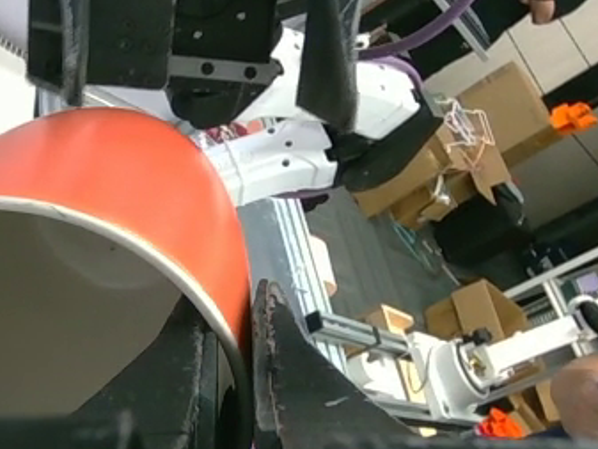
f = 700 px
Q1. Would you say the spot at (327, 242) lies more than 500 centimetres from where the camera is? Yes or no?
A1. no

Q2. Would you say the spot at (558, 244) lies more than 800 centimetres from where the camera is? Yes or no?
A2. no

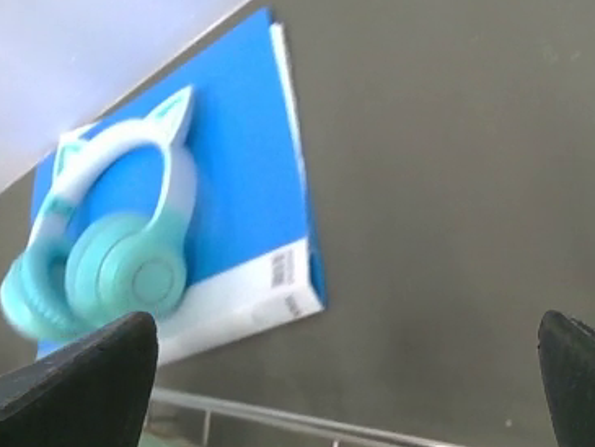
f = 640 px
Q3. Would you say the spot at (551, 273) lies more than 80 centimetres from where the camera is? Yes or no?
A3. no

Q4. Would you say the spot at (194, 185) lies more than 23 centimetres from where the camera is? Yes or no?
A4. yes

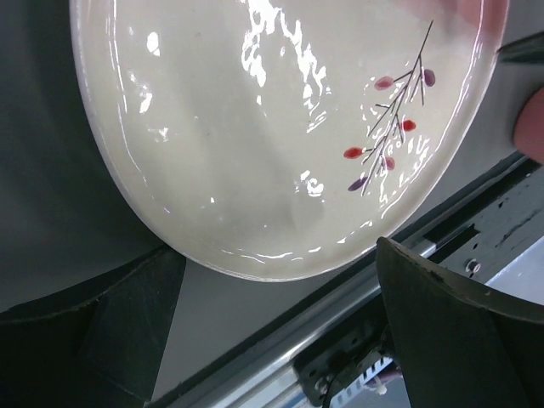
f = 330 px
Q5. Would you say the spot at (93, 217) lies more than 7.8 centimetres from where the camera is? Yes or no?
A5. yes

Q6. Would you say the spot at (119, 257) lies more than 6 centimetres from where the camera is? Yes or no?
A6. yes

